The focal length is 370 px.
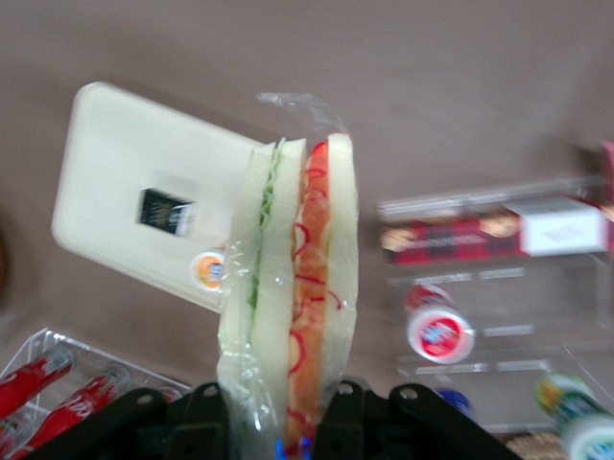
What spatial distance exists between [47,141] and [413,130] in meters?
0.557

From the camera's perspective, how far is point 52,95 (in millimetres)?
560

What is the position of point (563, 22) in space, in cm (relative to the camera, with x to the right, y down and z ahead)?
(30.2, -25.0, 43.9)

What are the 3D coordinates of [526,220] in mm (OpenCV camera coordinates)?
(224, -10, 382)

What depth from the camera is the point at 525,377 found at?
0.525 m

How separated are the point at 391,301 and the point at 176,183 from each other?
363 millimetres

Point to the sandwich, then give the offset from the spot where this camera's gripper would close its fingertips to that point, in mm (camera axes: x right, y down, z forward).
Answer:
[293, 287], offset (3, -33, -22)

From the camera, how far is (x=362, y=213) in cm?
51.8

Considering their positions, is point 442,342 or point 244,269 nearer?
point 244,269

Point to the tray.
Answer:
(106, 183)

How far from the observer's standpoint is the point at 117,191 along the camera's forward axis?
56.9 centimetres

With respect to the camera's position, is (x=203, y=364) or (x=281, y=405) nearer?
(x=281, y=405)

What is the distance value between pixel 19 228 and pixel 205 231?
13.14 inches

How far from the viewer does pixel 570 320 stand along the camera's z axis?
19.72 inches

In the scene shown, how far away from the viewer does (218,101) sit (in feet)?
1.709

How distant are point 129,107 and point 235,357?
1.749 feet

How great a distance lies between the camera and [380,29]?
47.1 cm

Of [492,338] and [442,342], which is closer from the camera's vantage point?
[442,342]

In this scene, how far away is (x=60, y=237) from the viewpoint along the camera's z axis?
0.603m
